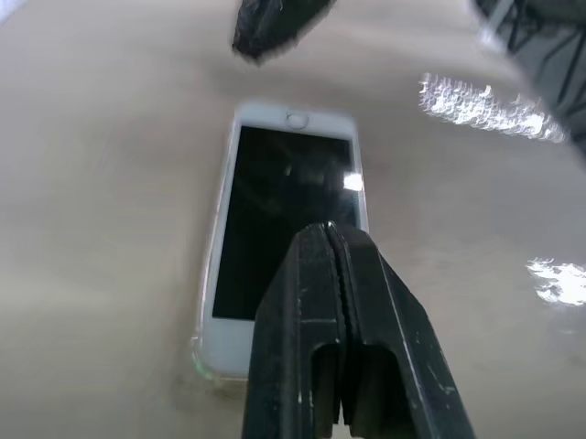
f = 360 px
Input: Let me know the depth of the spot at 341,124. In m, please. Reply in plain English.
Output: The range from the camera to the spot at 341,124 is 0.168 m.
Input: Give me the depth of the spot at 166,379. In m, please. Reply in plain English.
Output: The range from the camera to the spot at 166,379 is 0.100 m.
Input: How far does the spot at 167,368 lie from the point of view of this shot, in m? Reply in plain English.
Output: The distance between the lens and the spot at 167,368 is 0.102 m.
